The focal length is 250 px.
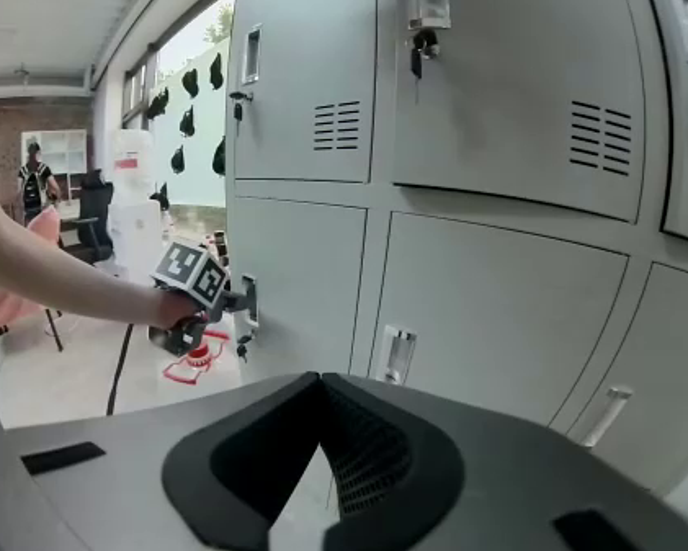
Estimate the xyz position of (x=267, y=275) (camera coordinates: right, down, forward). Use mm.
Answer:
(-133, 1, 415)

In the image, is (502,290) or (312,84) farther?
(312,84)

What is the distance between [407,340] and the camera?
312 mm

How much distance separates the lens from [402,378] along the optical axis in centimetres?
33.1

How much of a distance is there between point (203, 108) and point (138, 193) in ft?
2.720

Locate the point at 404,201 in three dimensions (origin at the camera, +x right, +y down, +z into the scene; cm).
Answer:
(6.8, -8.1, 26.6)

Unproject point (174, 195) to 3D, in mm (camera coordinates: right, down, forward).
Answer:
(-1607, -742, 1953)

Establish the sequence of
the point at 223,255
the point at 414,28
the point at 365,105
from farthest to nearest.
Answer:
the point at 223,255 > the point at 365,105 > the point at 414,28

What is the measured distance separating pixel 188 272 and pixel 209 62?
2043 mm

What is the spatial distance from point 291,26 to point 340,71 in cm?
13.1

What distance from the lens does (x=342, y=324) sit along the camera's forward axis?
1.177ft

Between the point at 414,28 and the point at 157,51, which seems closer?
the point at 414,28

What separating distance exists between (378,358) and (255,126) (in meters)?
0.403

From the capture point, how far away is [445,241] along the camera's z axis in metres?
0.257

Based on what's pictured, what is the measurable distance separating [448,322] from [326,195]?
0.720 ft

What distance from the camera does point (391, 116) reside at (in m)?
0.243

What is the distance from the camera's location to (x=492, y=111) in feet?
0.605

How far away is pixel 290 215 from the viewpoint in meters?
0.353

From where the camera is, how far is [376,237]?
0.969 feet

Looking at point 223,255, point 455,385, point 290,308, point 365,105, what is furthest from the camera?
point 223,255

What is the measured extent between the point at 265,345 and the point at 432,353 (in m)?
0.320

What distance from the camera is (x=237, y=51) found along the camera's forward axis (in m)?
0.314
